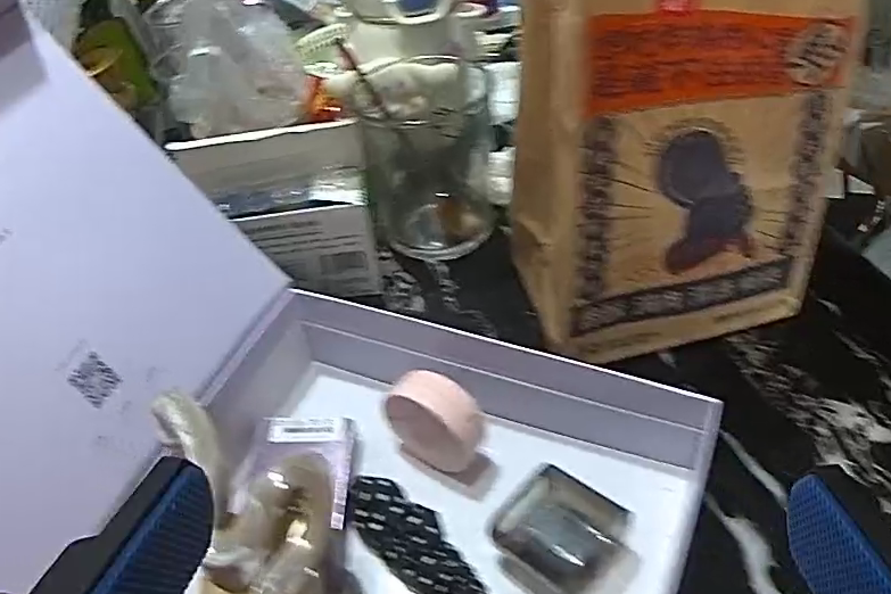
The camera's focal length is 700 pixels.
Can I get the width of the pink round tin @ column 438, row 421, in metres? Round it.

0.05 metres

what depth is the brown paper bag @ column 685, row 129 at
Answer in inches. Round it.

12 inches

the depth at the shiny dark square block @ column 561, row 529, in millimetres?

271 millimetres

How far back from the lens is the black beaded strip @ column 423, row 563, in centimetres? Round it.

27 centimetres

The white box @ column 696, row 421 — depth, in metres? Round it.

0.30 metres

